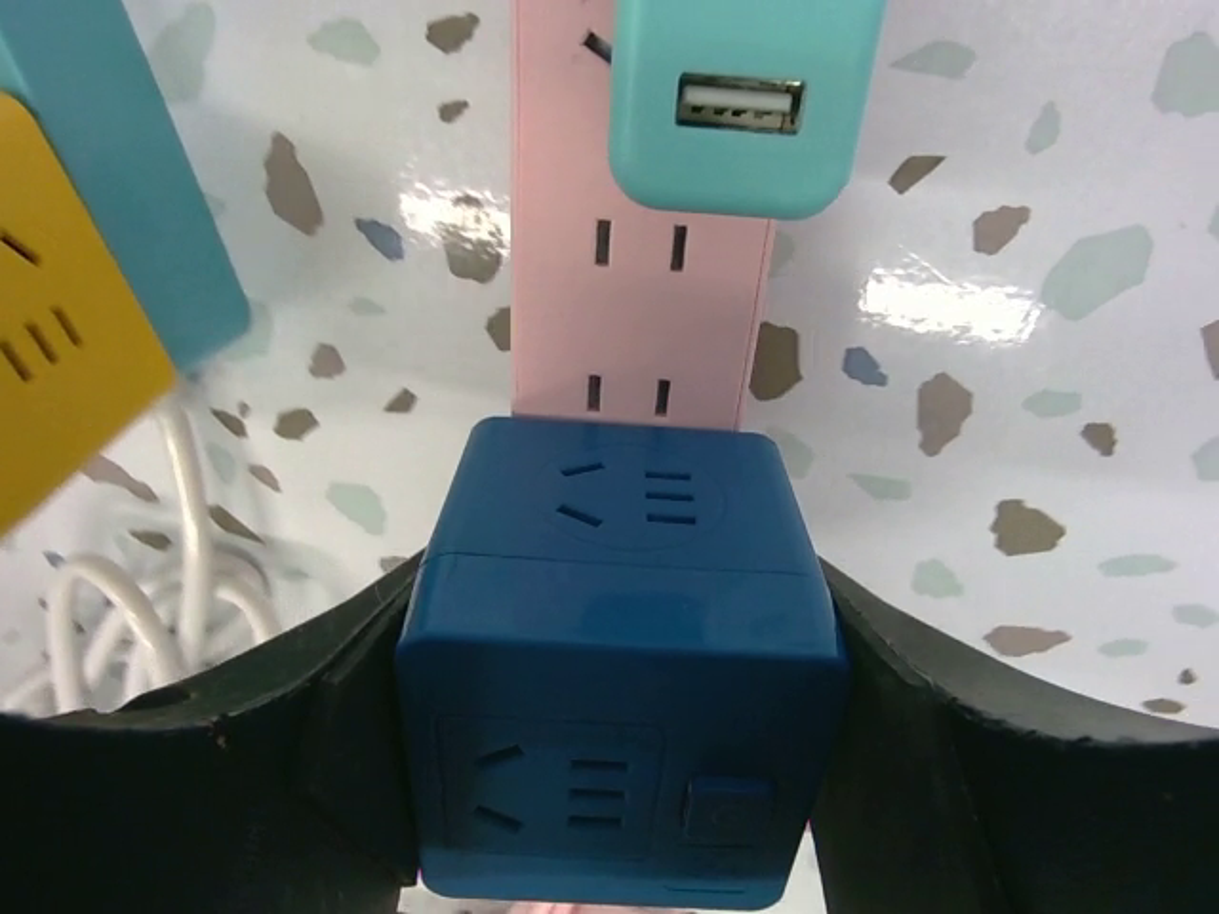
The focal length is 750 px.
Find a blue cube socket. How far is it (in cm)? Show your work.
Location: (623, 661)
Edges: (399, 652), (846, 676)
Size in the image = sqrt((846 - 399)^2 + (676 - 652)^2) = 448 px
Actual size: about 5.7 cm
Depth = focal length * actual size / size in the image = 750 * 5.7 / 448 = 9.5 cm
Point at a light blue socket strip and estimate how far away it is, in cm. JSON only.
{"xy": [73, 65], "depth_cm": 13.5}
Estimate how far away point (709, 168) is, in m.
0.095
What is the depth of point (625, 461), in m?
0.131
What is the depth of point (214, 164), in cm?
16.1
